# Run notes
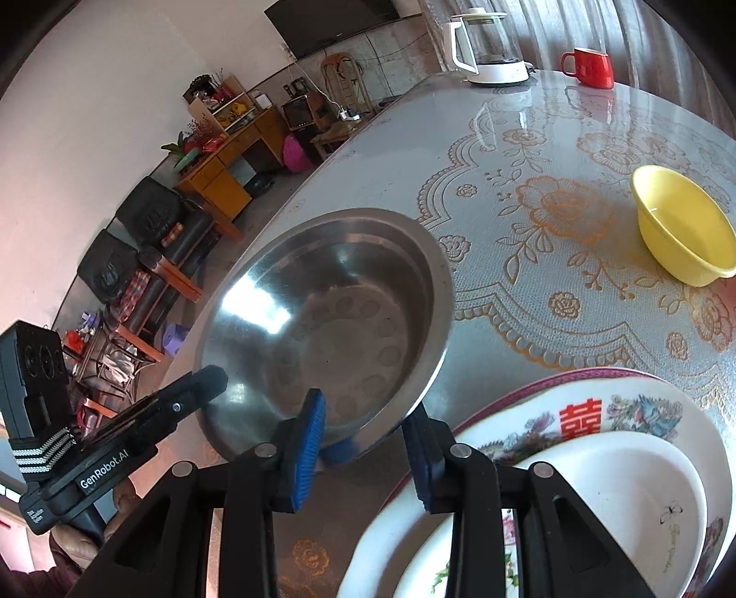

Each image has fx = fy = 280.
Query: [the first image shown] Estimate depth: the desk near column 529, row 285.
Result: 0.160 meters.
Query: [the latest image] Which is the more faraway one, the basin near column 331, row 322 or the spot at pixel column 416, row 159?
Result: The spot at pixel column 416, row 159.
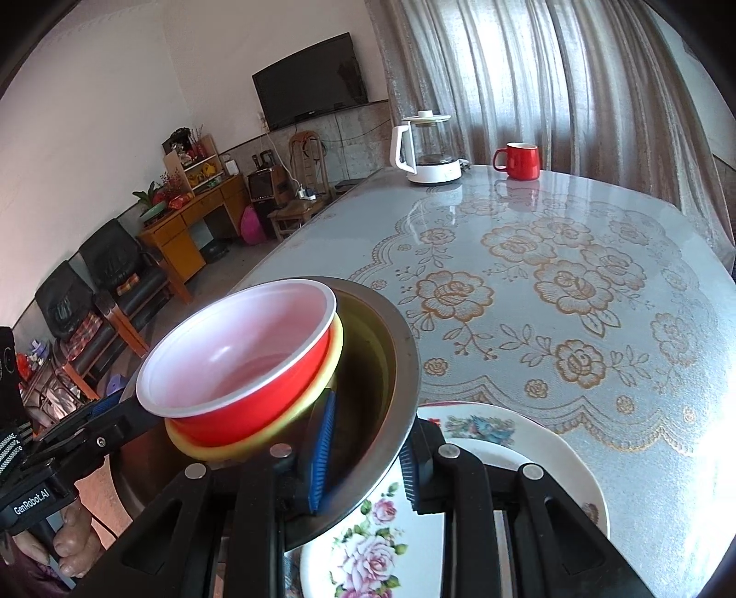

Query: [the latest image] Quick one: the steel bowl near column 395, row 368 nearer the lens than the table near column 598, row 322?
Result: Yes.
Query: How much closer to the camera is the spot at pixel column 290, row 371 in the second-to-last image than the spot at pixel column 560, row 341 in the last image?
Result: 0.034 meters.
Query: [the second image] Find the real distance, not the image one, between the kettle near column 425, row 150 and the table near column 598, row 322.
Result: 0.510 meters.
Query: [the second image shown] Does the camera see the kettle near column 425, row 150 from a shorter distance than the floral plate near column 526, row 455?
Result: No.
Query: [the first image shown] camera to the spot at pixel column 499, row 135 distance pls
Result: 0.260 meters.
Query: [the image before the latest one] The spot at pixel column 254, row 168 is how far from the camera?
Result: 2.637 meters.
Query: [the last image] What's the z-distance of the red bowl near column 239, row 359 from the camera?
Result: 0.167 meters.
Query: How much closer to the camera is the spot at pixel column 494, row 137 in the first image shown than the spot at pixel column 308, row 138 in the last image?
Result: 1.635 meters.
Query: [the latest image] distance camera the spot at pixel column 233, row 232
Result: 2.697 meters.
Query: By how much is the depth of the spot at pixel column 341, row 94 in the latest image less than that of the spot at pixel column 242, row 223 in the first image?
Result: 0.833 meters.
